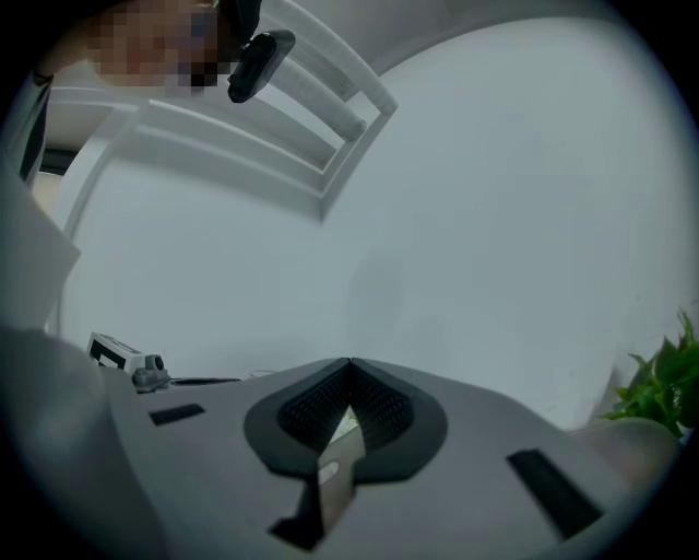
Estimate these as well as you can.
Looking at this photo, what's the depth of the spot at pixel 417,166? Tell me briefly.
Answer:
The depth is 0.448 m.
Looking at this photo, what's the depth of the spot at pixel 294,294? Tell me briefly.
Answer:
It's about 0.613 m away.
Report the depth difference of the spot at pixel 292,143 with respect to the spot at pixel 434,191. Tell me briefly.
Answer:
0.283 m farther.
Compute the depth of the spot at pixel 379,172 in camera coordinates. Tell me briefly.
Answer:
It's 0.553 m away.
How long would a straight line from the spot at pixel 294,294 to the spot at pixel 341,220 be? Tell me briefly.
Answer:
Around 0.359 m, point to point.
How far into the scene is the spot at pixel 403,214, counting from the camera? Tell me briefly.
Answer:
0.474 m from the camera.
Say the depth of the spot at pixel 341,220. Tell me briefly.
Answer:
0.668 m or so.
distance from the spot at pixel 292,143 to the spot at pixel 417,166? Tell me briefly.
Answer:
About 0.671 m, straight-line.
